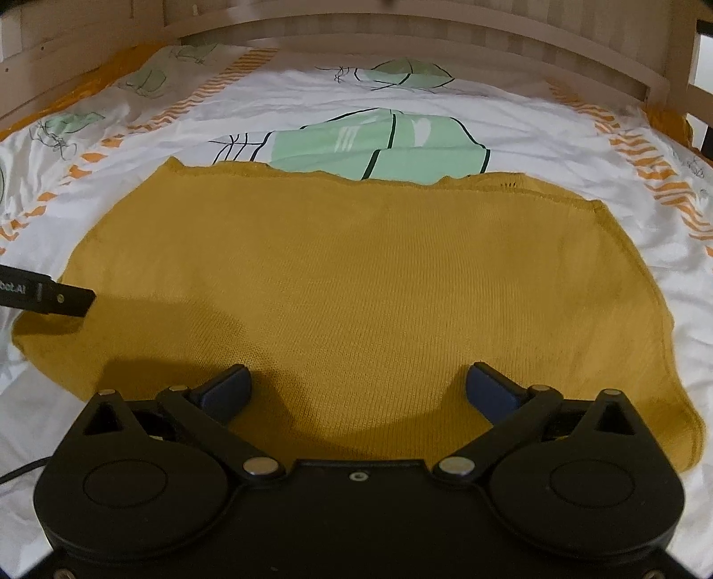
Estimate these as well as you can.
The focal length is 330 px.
1. What distance separates the spot at (390, 354) from the white duvet at (311, 111) (centimeters)?
About 35.9 centimetres.
2. Is the white duvet at (311, 111) nearer than 60 centimetres to the camera or not? Return a boolean.
True
3. More than 27 centimetres between the camera and the mustard knit garment at (356, 290)? Return a boolean.
False
